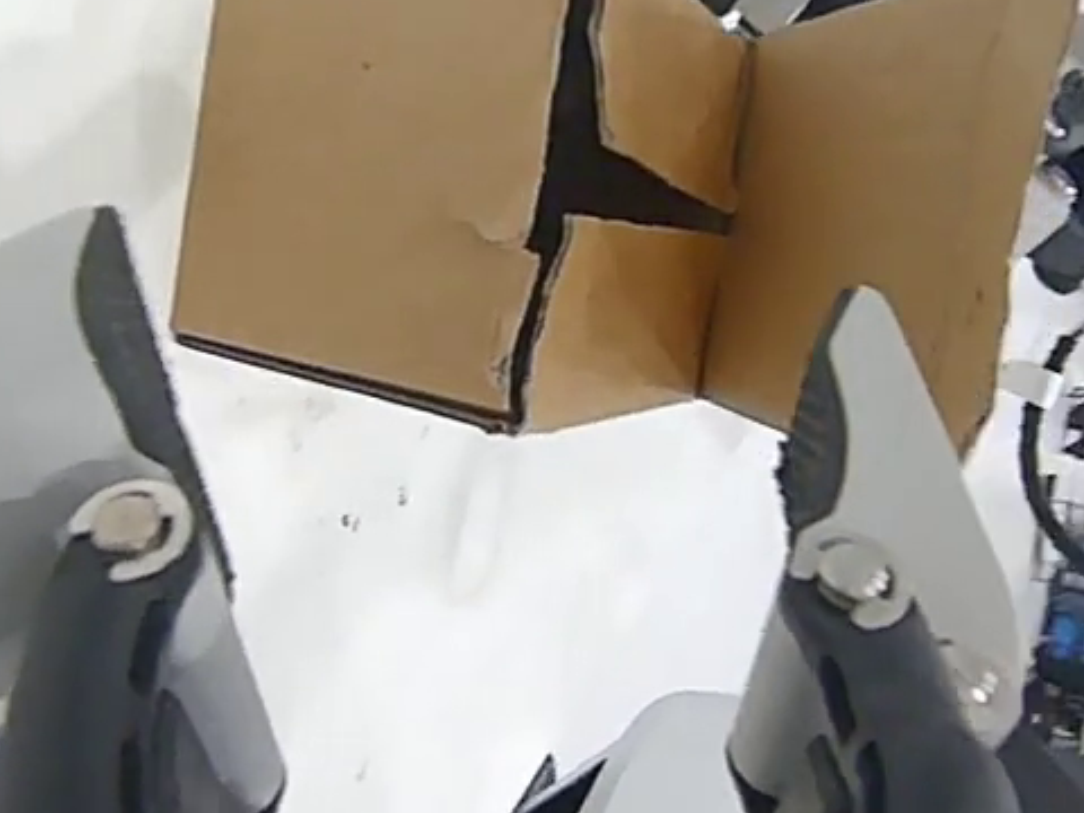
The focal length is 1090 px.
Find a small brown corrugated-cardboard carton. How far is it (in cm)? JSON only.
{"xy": [497, 177], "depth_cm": 17.0}
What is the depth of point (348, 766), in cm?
28.6
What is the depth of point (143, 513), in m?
0.086
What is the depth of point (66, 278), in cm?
10.3
